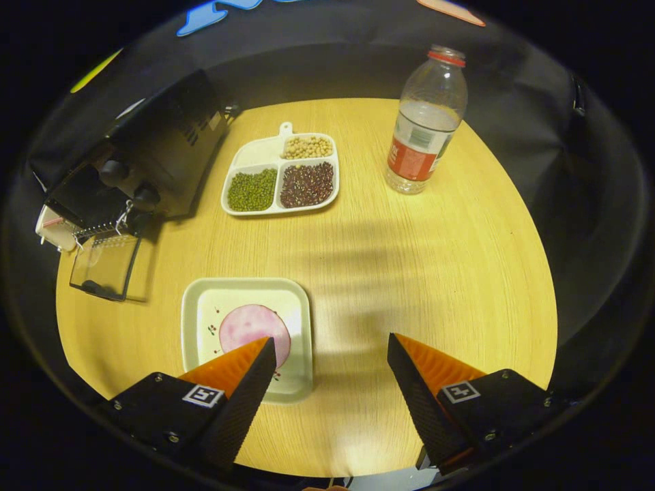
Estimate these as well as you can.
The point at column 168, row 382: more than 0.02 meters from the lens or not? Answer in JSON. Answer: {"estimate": true}
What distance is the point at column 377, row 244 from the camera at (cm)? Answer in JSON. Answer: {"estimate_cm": 23.7}
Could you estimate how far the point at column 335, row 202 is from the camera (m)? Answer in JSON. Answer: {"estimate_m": 0.262}
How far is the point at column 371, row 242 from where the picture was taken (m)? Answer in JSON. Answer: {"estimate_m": 0.239}
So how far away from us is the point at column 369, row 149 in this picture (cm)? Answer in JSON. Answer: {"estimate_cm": 30.0}
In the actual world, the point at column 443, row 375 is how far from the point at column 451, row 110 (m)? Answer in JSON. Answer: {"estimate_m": 0.213}
